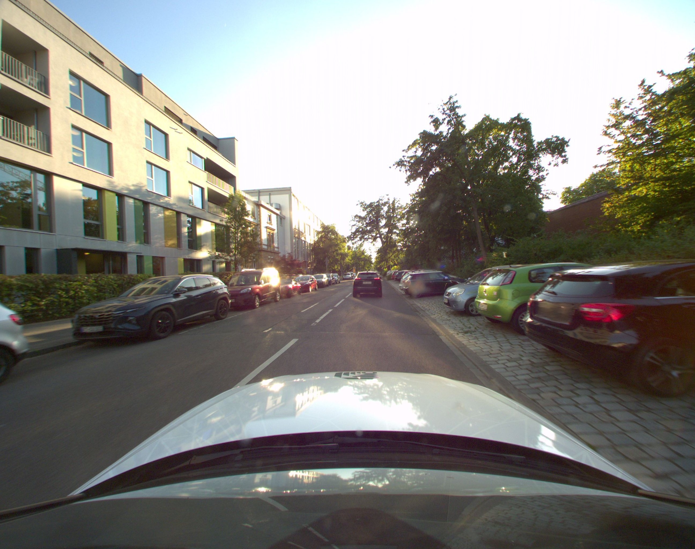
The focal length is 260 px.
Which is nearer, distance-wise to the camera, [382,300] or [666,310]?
[666,310]

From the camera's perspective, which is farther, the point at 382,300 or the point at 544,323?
the point at 382,300

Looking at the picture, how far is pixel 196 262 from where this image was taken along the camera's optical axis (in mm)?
23798

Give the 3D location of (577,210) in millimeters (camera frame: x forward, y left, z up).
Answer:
(31059, -26876, 7409)

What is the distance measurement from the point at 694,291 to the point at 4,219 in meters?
17.5

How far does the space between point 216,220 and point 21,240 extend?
14.9 m

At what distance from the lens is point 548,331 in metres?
3.72

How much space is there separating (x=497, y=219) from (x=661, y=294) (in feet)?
57.1

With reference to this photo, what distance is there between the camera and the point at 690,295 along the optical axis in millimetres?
2963

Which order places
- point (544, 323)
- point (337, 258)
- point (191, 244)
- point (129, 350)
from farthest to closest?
point (337, 258) → point (191, 244) → point (129, 350) → point (544, 323)

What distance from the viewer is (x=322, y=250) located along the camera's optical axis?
188ft

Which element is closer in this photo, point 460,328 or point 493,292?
point 493,292

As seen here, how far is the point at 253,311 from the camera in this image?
36.1 feet

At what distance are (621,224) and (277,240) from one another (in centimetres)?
4205

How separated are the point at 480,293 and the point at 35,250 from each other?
19.3m

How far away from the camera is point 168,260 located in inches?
789

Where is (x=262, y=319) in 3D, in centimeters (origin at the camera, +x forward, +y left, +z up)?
(891, 308, -156)

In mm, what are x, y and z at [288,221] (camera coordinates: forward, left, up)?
(49776, 12283, 9813)

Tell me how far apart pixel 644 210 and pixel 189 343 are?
2257 cm

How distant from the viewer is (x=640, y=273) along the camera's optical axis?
10.3 ft

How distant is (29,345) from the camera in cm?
433

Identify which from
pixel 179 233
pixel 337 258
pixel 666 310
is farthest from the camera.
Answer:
pixel 337 258

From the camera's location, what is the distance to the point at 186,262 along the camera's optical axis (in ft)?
85.7
